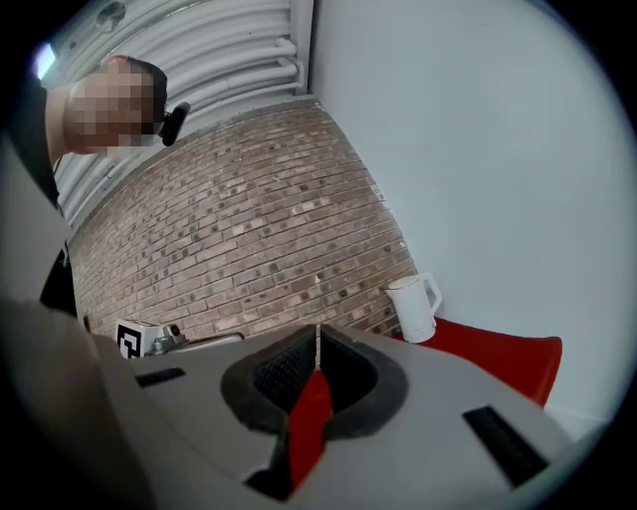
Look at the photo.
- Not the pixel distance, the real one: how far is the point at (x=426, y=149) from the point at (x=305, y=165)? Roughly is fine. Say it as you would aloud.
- Sixty-two centimetres.
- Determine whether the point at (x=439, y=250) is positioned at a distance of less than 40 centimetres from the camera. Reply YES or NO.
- NO.
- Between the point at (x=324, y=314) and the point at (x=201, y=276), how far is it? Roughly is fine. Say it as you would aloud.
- Sixty-three centimetres.
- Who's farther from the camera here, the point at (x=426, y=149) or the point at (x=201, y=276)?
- The point at (x=201, y=276).
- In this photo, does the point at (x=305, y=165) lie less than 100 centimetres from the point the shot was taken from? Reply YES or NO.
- YES.
